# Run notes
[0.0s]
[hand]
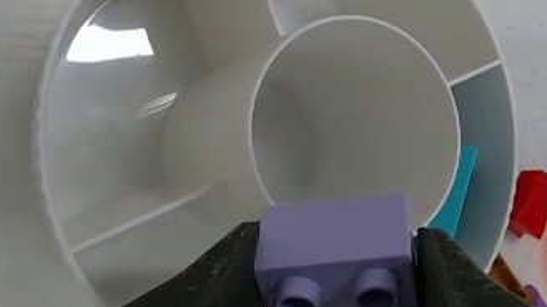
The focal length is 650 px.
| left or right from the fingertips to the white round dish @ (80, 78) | Left |
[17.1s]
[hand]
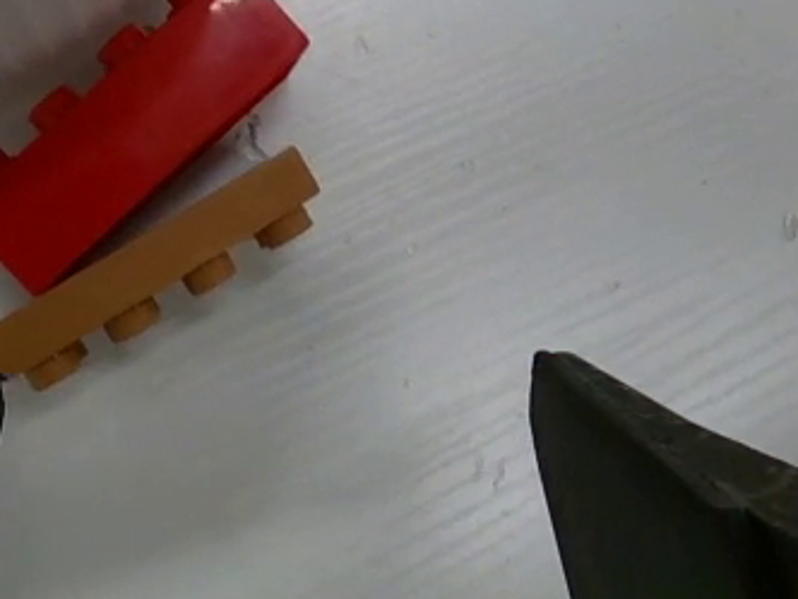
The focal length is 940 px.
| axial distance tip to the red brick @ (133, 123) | 3.6 cm |
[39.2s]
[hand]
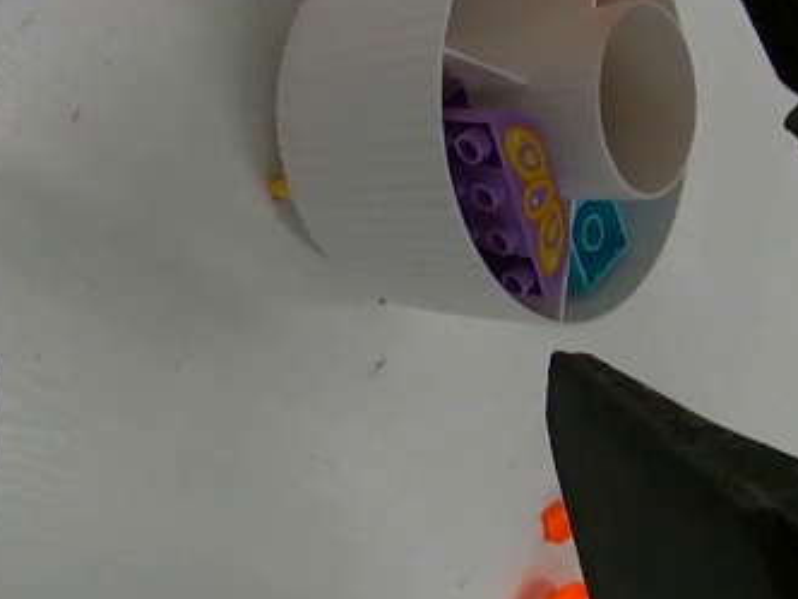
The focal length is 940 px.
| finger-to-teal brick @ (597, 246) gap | 22.7 cm |
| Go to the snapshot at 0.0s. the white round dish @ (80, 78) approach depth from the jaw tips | 9.0 cm |
